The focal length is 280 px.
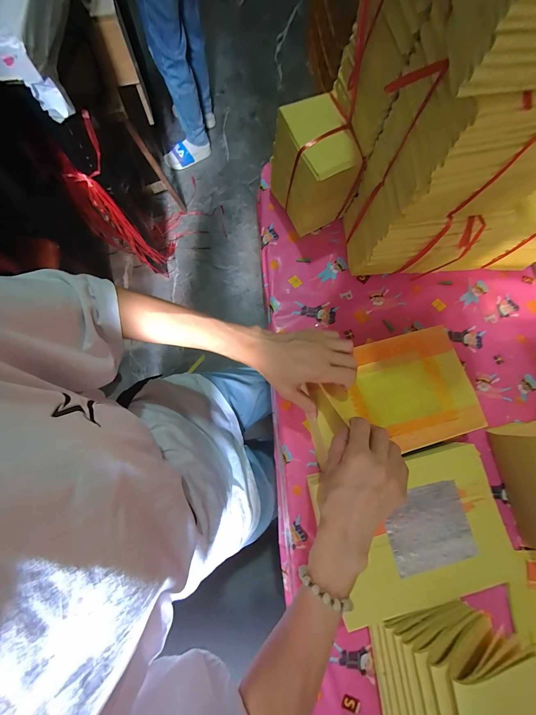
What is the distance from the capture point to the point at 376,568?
0.335 meters

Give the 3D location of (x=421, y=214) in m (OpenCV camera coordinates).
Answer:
(0.181, -0.169, 0.326)

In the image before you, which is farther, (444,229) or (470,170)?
(444,229)

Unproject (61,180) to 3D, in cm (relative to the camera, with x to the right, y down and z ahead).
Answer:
(-63.7, -54.5, 84.8)

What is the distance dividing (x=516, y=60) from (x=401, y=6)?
164 millimetres

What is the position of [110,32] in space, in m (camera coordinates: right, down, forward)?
(-0.448, -0.927, 0.784)

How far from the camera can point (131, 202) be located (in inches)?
48.12

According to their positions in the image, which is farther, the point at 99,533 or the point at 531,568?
the point at 531,568

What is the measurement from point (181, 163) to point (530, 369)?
1579 mm

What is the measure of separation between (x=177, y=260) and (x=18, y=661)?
134.5cm

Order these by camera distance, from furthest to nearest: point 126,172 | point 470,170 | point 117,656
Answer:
point 126,172
point 470,170
point 117,656

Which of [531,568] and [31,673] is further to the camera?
[531,568]

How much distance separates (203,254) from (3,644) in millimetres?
1364

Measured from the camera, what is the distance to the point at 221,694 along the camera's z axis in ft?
0.885

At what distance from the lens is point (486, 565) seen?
0.342 metres

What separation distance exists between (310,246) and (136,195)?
1.085 metres

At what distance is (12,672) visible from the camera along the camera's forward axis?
13.8 cm

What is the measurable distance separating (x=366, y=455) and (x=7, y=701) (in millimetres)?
277

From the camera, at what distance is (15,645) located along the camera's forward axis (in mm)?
140

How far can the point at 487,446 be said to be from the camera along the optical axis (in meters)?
0.438

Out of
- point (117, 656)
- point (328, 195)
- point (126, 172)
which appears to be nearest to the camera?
point (117, 656)

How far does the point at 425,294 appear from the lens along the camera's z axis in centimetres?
49.0

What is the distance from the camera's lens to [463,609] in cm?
35.0
